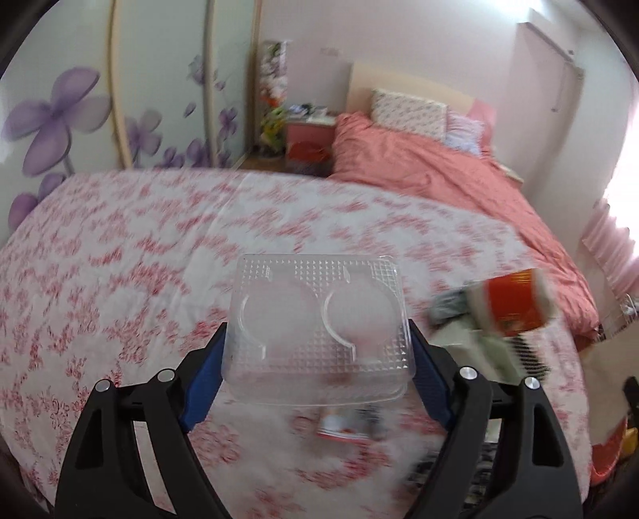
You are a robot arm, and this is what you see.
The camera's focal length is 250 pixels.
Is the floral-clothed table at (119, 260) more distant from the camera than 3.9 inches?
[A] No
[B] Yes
[B]
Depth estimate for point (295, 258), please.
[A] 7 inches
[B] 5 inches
[B]
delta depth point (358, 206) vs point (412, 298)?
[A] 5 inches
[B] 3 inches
[A]
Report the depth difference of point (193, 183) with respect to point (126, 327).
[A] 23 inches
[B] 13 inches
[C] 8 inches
[C]
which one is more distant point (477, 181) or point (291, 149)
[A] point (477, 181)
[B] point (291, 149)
[B]
